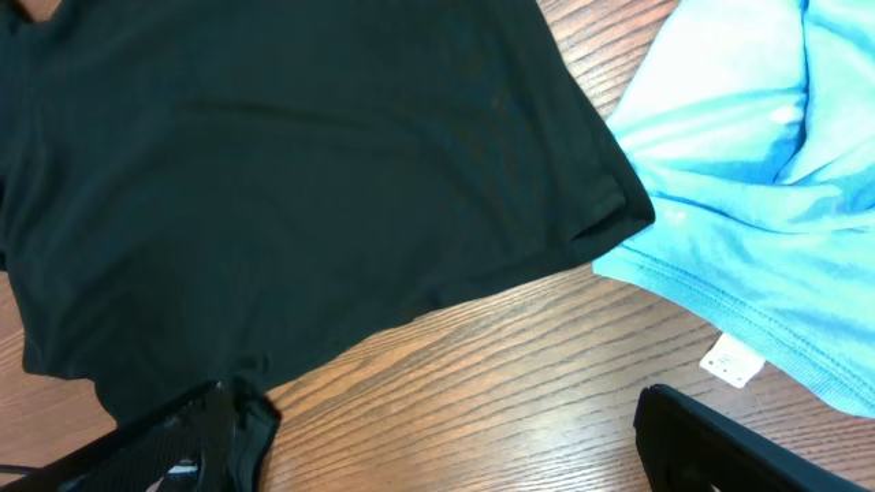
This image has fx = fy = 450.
The white tag lies to the gripper's right.
Relative to where the gripper currently aims, the blue cloth @ 743,120 lies 6.7 inches to the right and 1.3 inches up.
To bring the tool in line with the black cloth @ 298,170, nudge it left.
